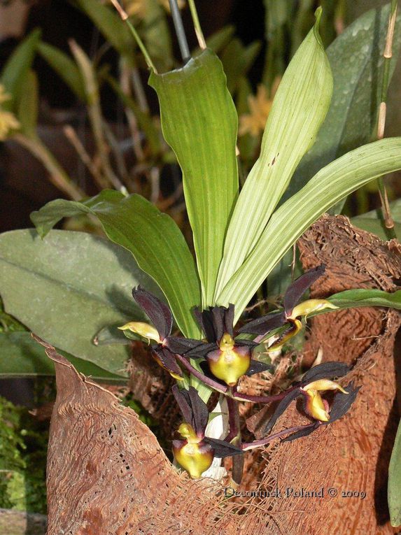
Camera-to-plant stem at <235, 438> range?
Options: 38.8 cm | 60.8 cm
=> 60.8 cm
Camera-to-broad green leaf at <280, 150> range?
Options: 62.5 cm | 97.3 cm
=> 62.5 cm
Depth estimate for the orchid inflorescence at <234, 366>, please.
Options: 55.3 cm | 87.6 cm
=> 55.3 cm
